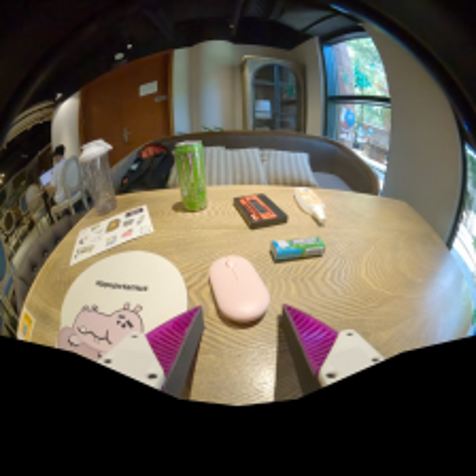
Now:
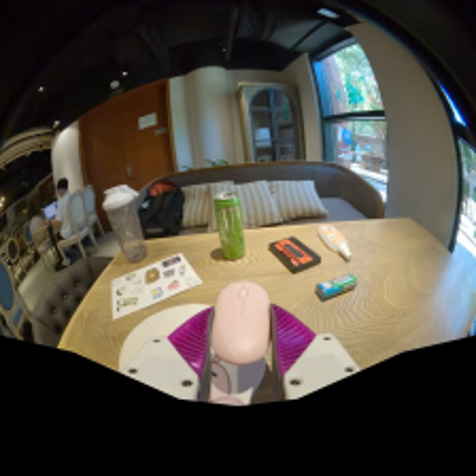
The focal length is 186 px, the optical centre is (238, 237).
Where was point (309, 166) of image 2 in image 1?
[305, 139]
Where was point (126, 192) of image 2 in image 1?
[100, 145]
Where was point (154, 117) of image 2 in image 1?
[155, 85]
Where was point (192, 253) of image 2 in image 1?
[155, 205]
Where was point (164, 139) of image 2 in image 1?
[163, 106]
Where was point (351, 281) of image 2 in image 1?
[317, 245]
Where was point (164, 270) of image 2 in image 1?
[125, 220]
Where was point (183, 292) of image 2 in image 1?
[134, 239]
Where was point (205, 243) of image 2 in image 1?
[171, 196]
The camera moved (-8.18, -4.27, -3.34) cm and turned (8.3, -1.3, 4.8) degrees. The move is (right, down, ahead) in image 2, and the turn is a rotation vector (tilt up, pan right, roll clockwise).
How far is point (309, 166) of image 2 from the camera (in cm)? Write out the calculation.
Same point in image 1: (305, 139)
Lens distortion: too large to triangulate
Depth ≈ 133.7 cm
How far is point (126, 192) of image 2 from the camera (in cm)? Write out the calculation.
Same point in image 1: (100, 145)
Lens distortion: too large to triangulate
Depth ≈ 40.1 cm
